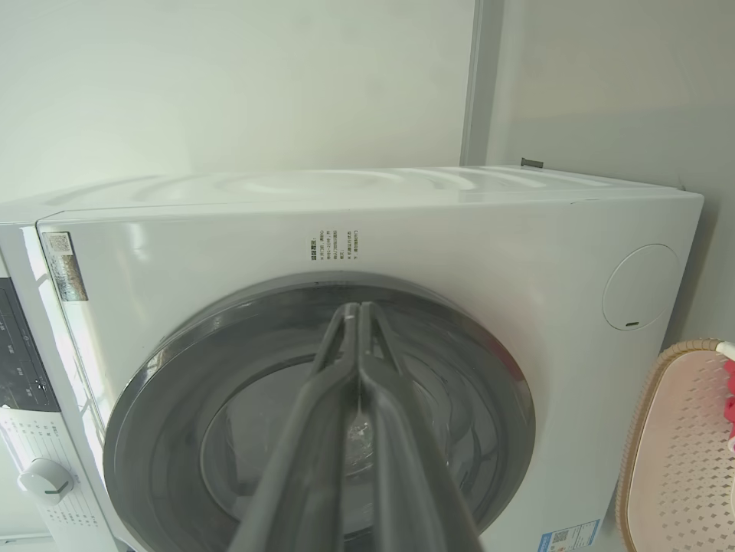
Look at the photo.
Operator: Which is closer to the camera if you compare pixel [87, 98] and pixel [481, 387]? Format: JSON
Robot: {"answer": "pixel [481, 387]"}
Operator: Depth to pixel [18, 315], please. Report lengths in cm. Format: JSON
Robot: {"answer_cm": 37.0}
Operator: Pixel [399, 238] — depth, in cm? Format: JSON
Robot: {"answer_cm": 40.2}
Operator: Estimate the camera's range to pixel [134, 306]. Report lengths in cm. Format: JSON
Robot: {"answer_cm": 38.4}
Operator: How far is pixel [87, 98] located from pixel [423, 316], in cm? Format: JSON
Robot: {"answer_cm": 86.7}
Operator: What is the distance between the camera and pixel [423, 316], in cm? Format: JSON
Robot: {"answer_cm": 40.1}
